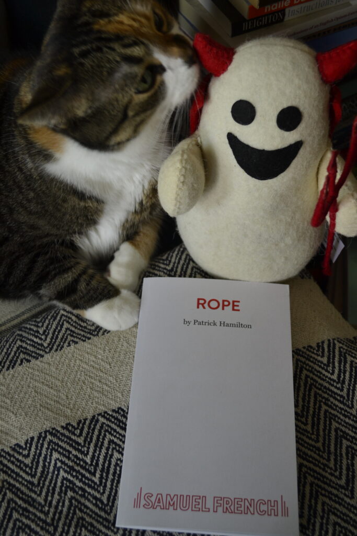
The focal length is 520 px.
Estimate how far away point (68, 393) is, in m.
0.483
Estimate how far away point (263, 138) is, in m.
0.426
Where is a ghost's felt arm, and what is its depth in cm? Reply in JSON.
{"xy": [181, 177], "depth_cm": 45.3}
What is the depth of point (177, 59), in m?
0.481
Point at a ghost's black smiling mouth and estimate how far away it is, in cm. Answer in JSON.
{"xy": [263, 158], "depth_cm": 43.5}
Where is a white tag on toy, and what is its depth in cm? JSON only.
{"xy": [335, 246], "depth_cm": 54.5}
